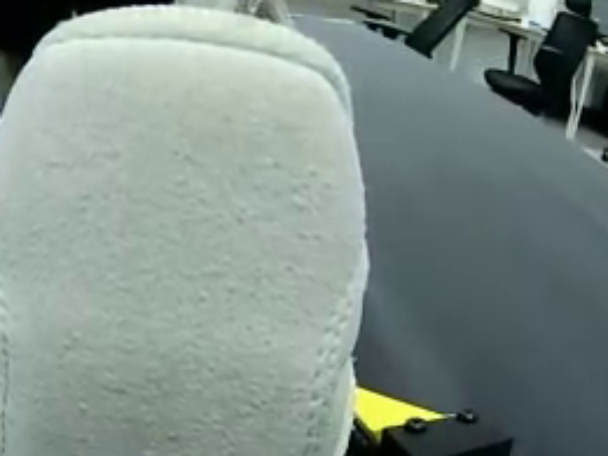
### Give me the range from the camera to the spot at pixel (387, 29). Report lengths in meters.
Around 2.051 meters

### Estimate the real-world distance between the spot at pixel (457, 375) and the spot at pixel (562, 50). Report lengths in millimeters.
Around 3134 millimeters

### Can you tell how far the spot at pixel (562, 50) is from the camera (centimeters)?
Around 263.7 centimeters

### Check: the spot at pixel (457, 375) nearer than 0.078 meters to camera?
No

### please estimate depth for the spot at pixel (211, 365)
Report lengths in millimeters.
Around 61 millimeters

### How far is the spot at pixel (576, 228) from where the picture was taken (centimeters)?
Around 31.0 centimeters

